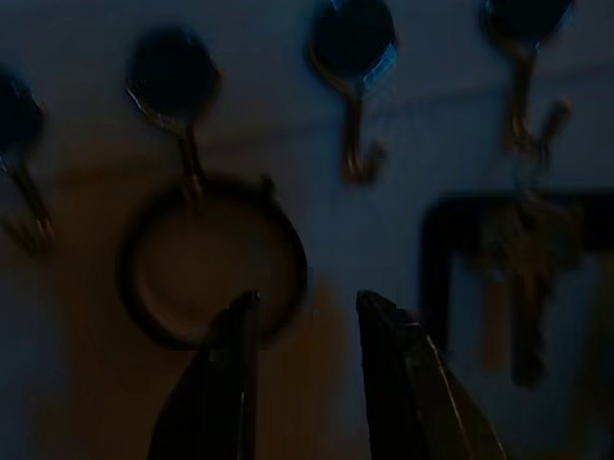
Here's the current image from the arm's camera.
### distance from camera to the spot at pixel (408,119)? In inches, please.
5 inches from the camera.

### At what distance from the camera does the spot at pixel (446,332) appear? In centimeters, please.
16 centimeters or so.

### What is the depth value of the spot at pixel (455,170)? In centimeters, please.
14 centimeters, roughly.

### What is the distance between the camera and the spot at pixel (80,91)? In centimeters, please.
Maybe 12 centimeters.

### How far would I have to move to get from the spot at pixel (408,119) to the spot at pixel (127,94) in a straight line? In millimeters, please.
Roughly 68 millimeters in a straight line.

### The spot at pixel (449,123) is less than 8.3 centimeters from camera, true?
no

